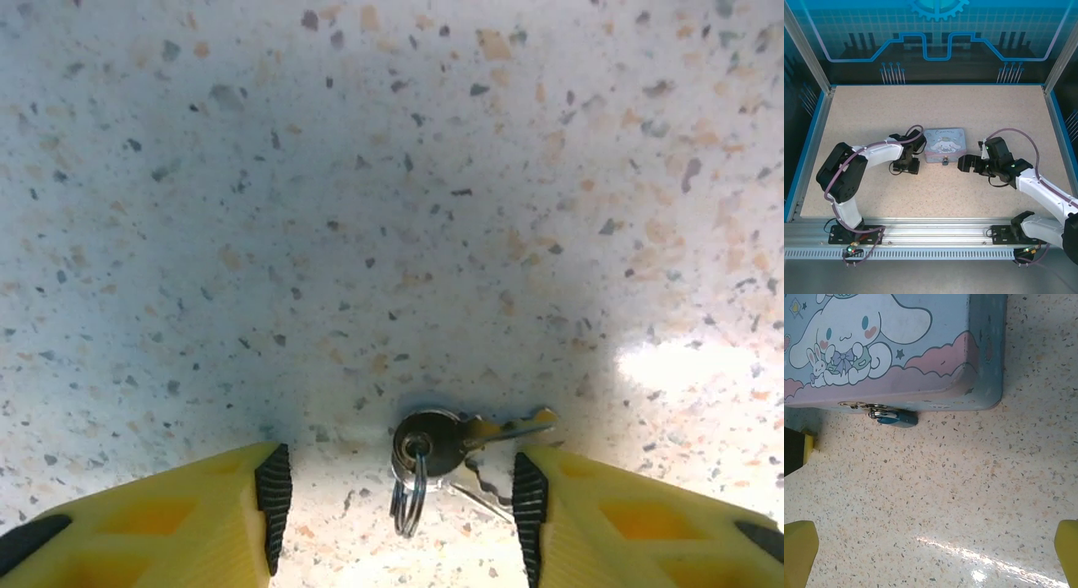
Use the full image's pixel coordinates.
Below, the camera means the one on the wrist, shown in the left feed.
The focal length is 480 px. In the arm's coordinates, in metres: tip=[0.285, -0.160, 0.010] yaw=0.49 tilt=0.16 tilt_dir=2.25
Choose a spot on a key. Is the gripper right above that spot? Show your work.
Key: at (456, 438)
Spot straight below the gripper: (398, 469)
Gap right in the image ≈ 0.011 m
Gap up in the image ≈ 0.008 m
Image right, in the arm's axes = (cos(yaw), sin(yaw)) = (cos(0.49), sin(0.49)) = (0.882, 0.471)
Image up, in the arm's axes = (-sin(yaw), cos(yaw)) = (-0.471, 0.882)
Move = gap right · image right + gap up · image up = 0.011 · (0.882, 0.471) + 0.008 · (-0.471, 0.882) = (0.006, 0.012) m
Goal = tip + move = (0.285, -0.160) + (0.006, 0.012) = (0.291, -0.148) m
Length of the move = √(0.006² + 0.012²) = 0.013 m
Lined up (within 0.02 m)? 0.013 < 0.02, so yes
